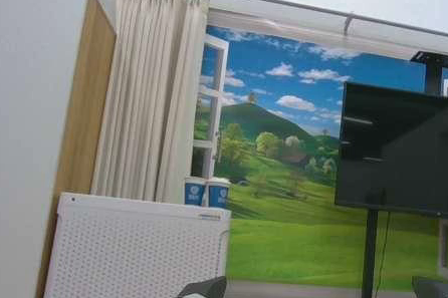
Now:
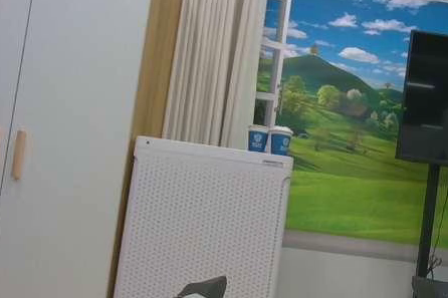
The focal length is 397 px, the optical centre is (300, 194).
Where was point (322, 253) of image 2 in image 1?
out of view
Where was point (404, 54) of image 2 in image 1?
[339, 102]
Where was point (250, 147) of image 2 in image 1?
[187, 200]
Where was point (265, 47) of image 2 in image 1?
[202, 95]
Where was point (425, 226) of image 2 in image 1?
[366, 270]
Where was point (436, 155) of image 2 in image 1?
[373, 199]
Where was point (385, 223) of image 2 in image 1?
[327, 268]
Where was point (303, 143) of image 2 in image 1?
[243, 191]
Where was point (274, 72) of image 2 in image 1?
[212, 120]
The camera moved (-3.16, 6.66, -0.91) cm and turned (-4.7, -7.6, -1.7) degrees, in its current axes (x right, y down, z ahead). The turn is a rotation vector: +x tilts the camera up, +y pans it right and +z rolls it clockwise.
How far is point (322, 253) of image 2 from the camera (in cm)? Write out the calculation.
Match in image 1: out of view, so can't triangulate
Estimated depth ≈ 188.7 cm
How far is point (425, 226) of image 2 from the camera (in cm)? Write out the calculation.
Match in image 1: (366, 270)
Lens distortion: small
With the camera's turn undone = (366, 270) rotated by (4.7, 7.6, 1.7) degrees = (419, 241)
Parallax in y = 241 - 226 = 15 px
Pixels from centre = 241 - 194 = 47 px
Depth = (focal length × move down - pixels from centre × move ahead) / parallax = (397 × 6.66 - 47 × (-0.91)) / 15 = (2644.02 - (-42.77)) / 15 = 2686.79 / 15 = 179.1 cm
